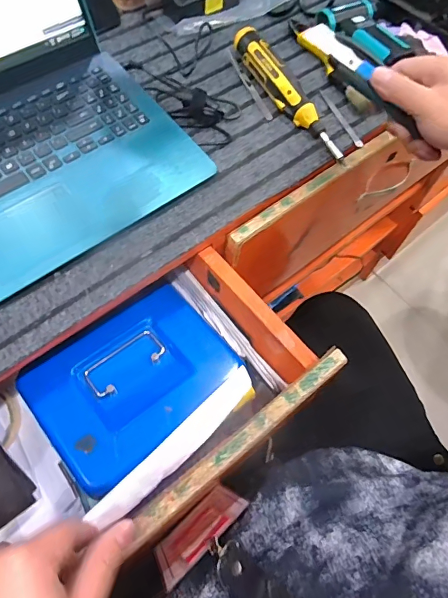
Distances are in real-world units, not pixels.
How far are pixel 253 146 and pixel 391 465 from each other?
37.2cm

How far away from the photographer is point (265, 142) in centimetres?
50.0

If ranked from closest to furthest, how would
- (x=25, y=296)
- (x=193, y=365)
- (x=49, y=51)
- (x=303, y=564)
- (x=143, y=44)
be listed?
(x=303, y=564), (x=25, y=296), (x=193, y=365), (x=49, y=51), (x=143, y=44)

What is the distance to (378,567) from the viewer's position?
29.0 centimetres

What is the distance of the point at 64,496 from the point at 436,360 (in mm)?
1122

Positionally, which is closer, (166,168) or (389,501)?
(389,501)

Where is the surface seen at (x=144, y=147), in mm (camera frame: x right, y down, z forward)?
(-87, -166, 463)

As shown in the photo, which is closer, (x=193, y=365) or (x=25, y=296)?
(x=25, y=296)

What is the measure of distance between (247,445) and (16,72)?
47.8 cm

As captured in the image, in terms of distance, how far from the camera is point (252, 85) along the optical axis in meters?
0.54

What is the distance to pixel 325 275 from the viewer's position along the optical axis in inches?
41.38

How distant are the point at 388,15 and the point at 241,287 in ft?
1.63

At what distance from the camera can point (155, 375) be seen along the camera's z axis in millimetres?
452

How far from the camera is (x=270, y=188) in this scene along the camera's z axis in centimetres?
47.1

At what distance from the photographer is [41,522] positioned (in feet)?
1.50

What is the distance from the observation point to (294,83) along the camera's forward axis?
51.4 centimetres

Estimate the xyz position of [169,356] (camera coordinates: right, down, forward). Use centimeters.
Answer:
(-5.9, 6.3, 46.4)

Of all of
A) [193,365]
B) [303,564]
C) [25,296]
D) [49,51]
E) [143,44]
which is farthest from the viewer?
[143,44]

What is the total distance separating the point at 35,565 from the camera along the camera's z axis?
0.833 feet

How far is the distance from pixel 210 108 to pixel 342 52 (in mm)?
155

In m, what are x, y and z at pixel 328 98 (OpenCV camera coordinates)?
(0.135, -0.260, 0.547)

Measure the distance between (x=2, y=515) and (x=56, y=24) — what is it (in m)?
0.55

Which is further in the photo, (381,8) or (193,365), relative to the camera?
(381,8)
